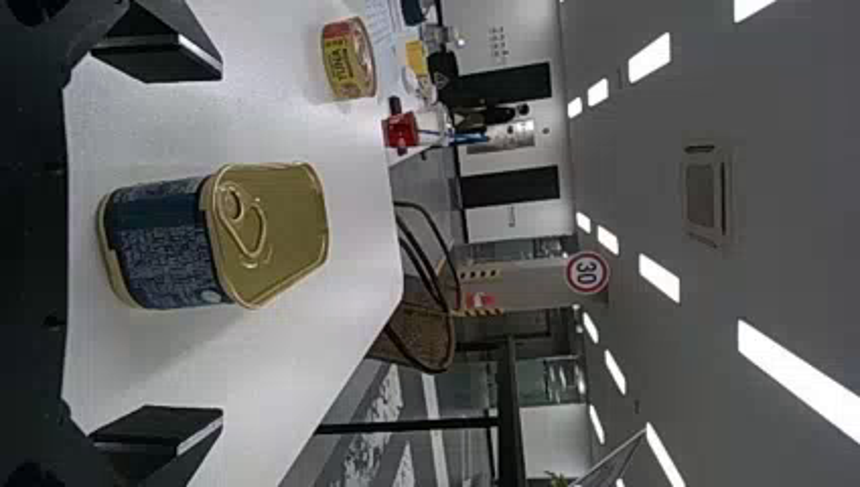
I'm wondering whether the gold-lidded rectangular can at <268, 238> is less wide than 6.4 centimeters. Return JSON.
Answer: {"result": true}
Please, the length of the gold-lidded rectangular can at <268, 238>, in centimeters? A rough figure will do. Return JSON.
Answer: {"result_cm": 11}
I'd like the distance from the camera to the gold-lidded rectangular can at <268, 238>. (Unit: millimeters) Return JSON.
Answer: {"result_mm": 193}
